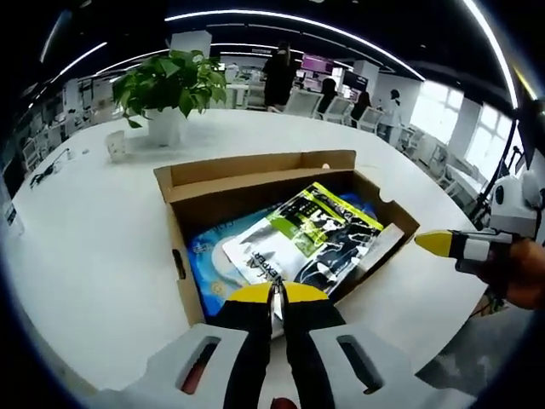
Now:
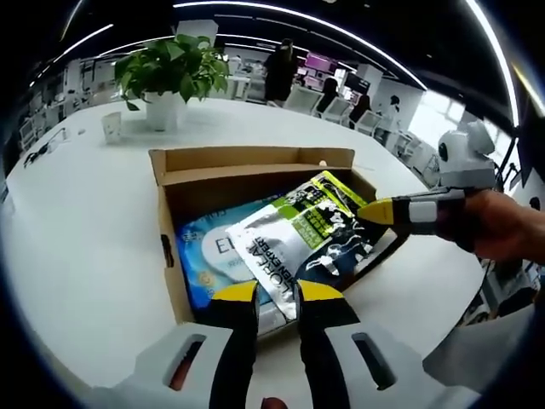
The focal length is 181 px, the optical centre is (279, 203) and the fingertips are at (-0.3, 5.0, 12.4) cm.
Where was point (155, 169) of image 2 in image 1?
[161, 186]
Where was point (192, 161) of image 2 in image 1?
[197, 174]
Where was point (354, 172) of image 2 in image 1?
[357, 173]
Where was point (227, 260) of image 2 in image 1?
[237, 269]
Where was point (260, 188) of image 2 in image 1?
[265, 197]
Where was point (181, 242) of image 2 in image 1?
[192, 254]
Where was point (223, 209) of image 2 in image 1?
[230, 220]
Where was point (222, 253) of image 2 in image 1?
[232, 262]
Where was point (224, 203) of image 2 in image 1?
[231, 214]
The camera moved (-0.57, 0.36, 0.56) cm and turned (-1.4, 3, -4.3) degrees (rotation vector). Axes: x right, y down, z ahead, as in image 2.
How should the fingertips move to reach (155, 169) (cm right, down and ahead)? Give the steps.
In image 1: (161, 186)
Lens distortion: too large to triangulate
Depth by eye ≈ 14.5 cm
Right of the camera ≈ -12.2 cm
Down from the camera ≈ -3.3 cm
From the fingertips = (right, down, depth) − fingertips = (-12.2, -3.3, 14.5) − (-0.3, 5.0, 12.4) = (-11.9, -8.3, 2.1) cm
Between the fingers? no
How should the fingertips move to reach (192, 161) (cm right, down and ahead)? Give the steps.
In image 1: (197, 174)
Lens distortion: small
Without the rotation = (197, 174) rotated by (1.4, -3, 4.3) degrees = (188, 162)
Disparity in x = 188 − 192 = -4 px, too small to triangulate
Depth by eye ≈ 29.1 cm
Right of the camera ≈ -15.6 cm
Down from the camera ≈ -7.5 cm
From the fingertips = (right, down, depth) − fingertips = (-15.6, -7.5, 29.1) − (-0.3, 5.0, 12.4) = (-15.3, -12.5, 16.7) cm
Between the fingers? no
